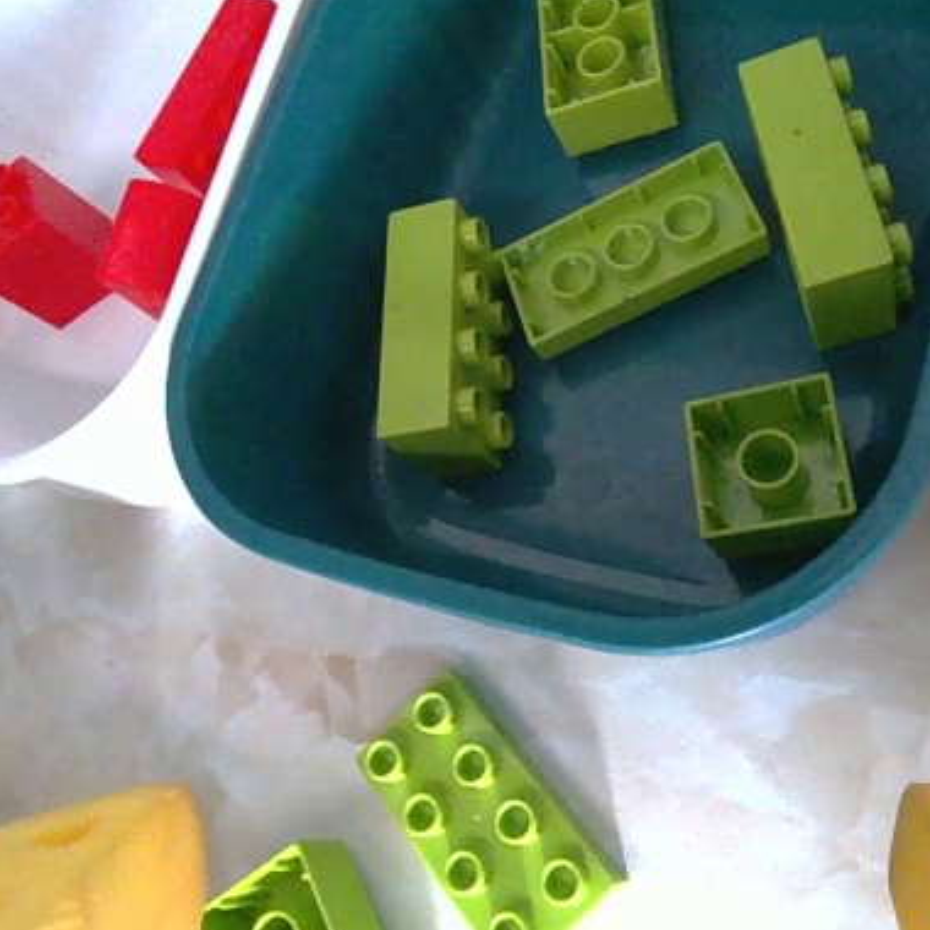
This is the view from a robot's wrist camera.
Of the lime green plastic brick seen at 676,228 or the green lego seen at 850,253, which would a left-moving sweep hit last? Format: JSON
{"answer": "the lime green plastic brick"}
Would the claim 'the lime green plastic brick seen at 676,228 sits to the left of the red lego seen at 30,238 from the camera's view' be a mistake? Format: JSON
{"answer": "yes"}
For the green lego seen at 850,253 to come early in a sideways sweep across the picture, which side should the sweep start on, right or left? Format: JSON
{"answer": "right"}
If this photo were flipped top-to-bottom, on which side of centre would the red lego seen at 30,238 be: right or left? Format: JSON
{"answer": "left"}
After exchanging the positions of the green lego seen at 850,253 and the red lego seen at 30,238, would the camera see the red lego seen at 30,238 as the nearer of the two? Format: JSON
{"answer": "yes"}
